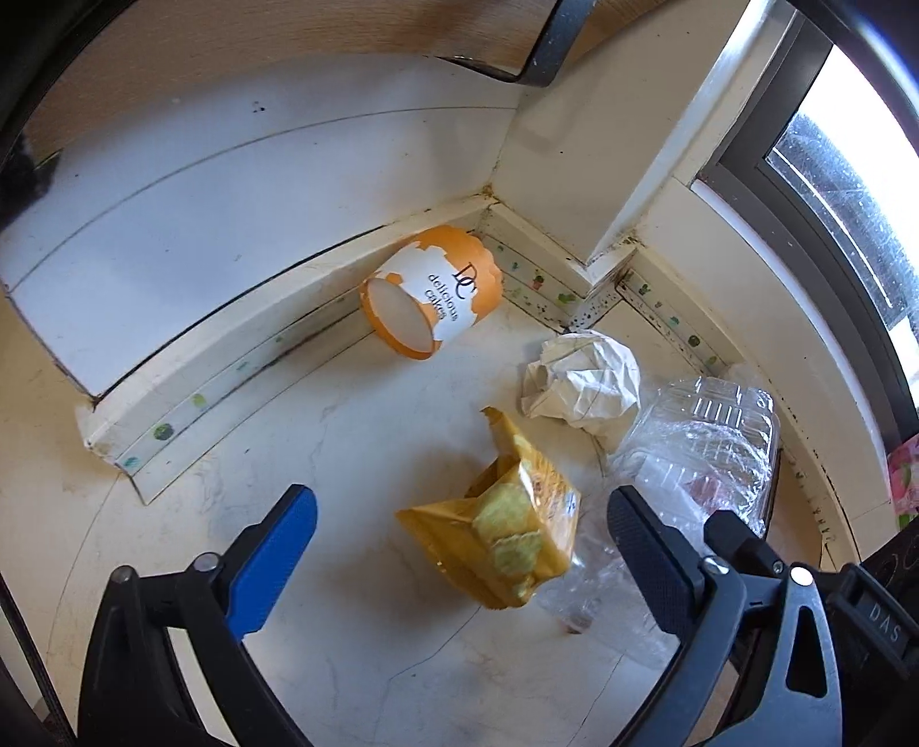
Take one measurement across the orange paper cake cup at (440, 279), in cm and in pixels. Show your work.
True span ≈ 7.2 cm
Endpoints: (373, 329), (486, 247)
Apparent span = √((486 − 373)² + (329 − 247)²) = 140 px
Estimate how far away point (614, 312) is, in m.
0.258
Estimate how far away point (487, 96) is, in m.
0.139
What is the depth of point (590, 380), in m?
0.165
